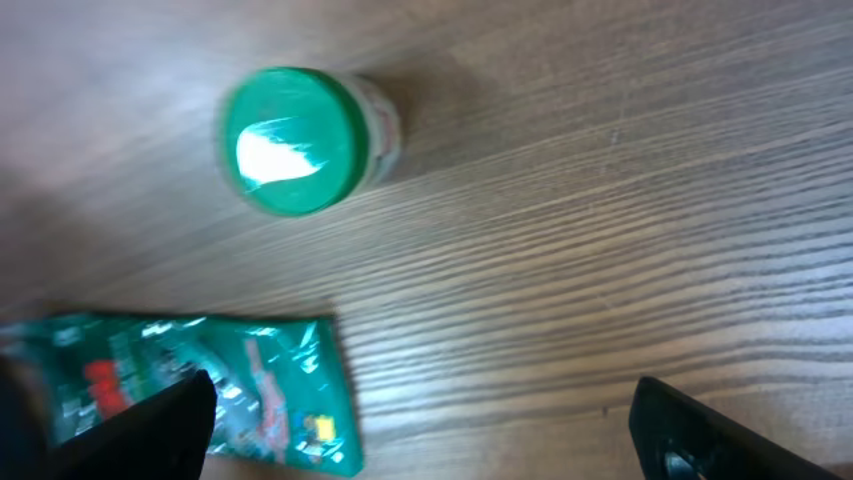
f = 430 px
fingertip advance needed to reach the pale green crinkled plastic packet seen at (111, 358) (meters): 0.211
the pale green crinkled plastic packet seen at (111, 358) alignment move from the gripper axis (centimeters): left: 26.2, down: 16.9
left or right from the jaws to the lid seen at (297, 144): left
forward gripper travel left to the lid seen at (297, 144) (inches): 4.7
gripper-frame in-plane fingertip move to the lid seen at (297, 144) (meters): left: 0.056, up: 0.030
